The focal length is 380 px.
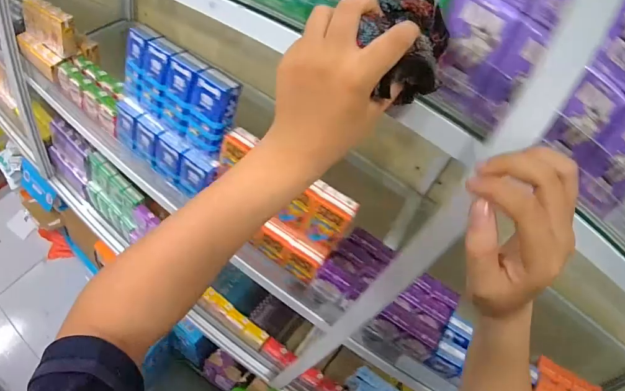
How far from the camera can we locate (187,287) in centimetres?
25.7

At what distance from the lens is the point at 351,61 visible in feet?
0.702

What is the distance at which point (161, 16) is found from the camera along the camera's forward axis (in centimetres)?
81.9

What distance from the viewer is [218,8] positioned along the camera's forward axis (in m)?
0.315

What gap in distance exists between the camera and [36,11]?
57.1 centimetres

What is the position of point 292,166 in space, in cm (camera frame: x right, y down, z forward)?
(-1.3, -1.8, 24.4)

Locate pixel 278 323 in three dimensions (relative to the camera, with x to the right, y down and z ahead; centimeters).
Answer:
(-8.2, 34.6, 98.8)

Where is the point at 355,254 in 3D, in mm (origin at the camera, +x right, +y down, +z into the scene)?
(61, 81, 522)

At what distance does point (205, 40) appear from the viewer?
0.802 metres

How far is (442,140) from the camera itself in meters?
0.281

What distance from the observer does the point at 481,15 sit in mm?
218

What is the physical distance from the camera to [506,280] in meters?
0.182

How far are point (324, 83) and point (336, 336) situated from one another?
0.420 metres
